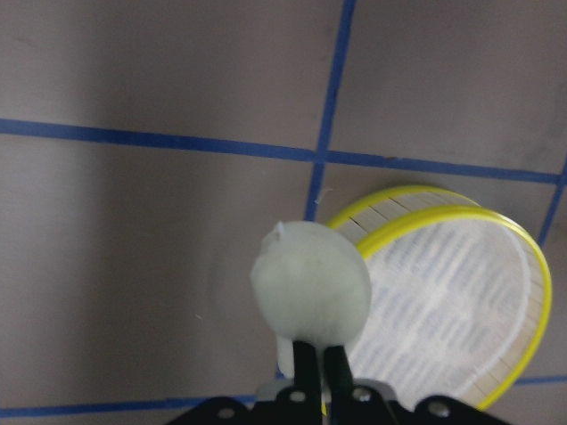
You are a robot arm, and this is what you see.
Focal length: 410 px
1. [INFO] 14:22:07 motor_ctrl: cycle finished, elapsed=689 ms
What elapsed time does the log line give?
The log line gives an elapsed time of 689 ms.
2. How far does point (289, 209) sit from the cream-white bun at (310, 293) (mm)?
184 mm or so.
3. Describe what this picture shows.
A black gripper is at a smooth, whitish, rounded object, next to a white and yellow round container on a grey surface marked with blue lines.
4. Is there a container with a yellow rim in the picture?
Yes, there is a container with a yellow rim.
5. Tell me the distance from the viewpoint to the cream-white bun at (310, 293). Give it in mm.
Maybe 157 mm.
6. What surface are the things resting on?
A grey surface with blue grid lines
